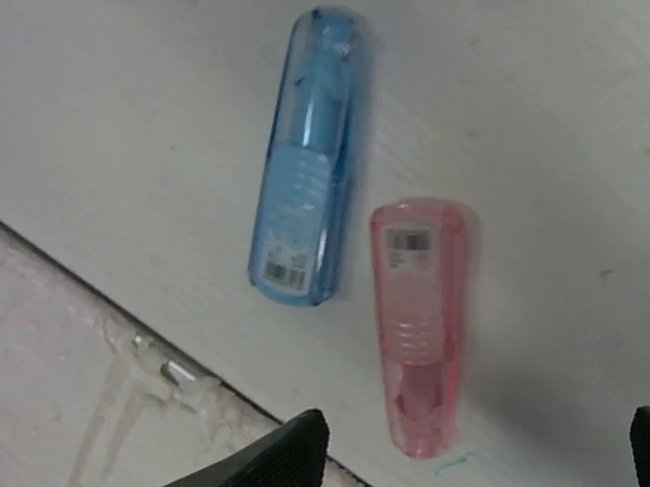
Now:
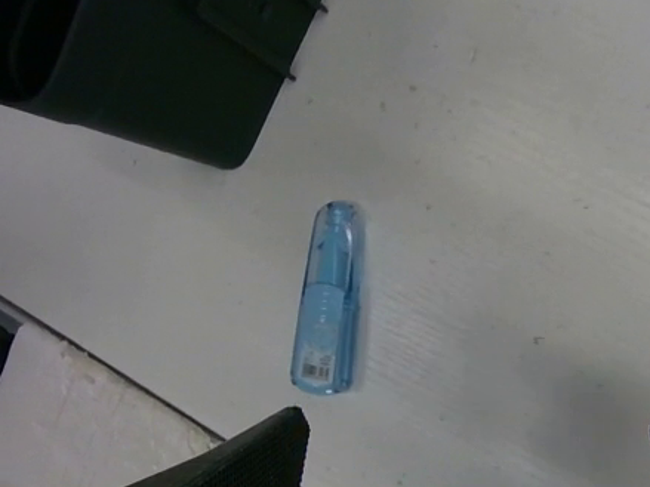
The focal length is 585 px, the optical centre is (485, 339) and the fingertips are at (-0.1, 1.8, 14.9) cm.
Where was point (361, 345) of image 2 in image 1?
[352, 238]
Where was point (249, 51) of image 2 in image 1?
out of view
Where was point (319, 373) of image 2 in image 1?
[289, 278]
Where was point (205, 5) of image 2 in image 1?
out of view
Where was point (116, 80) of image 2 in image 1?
out of view
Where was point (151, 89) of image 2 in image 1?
out of view
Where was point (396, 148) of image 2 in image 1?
out of view
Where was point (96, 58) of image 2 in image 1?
out of view
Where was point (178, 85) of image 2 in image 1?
out of view
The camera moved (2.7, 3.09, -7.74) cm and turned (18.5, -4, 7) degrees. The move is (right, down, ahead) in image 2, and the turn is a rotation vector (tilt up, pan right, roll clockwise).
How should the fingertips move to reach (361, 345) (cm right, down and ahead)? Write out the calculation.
Same point in image 1: (352, 238)
Lens distortion: small
With the camera's turn undone = (352, 238) rotated by (-18.5, 4, -7) degrees = (395, 443)
Disparity in y = 443 - 345 = 98 px
Pixels from centre = 443 - 339 = 104 px
Depth = (focal length * move down - pixels from centre * move ahead) / disparity = (585 * 3.09 - 104 * (-7.74)) / 98 = (1807.65 - (-804.96)) / 98 = 2612.61 / 98 = 26.7 cm
Right of the camera = (x - centre x) * depth / focal length = (361 - 485) * 26.7 / 585 = -5.7 cm
Down from the camera = (y - centre y) * depth / focal length = (345 - 339) * 26.7 / 585 = 0.3 cm
Offset = (right, down, depth) - fingertips = (-5.7, 0.3, 26.7) - (-0.1, 1.8, 14.9) = (-5.6, -1.5, 11.8) cm
Between the fingers? no
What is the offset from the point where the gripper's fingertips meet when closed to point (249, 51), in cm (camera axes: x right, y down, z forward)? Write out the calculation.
Same point in image 1: out of view, so can't triangulate
Depth by eye: about 22.7 cm
Right of the camera: about -9.3 cm
Down from the camera: about -11.4 cm
Offset = (right, down, depth) - fingertips = (-9.3, -11.4, 22.7) - (-0.1, 1.8, 14.9) = (-9.2, -13.2, 7.8) cm
Between the fingers? no
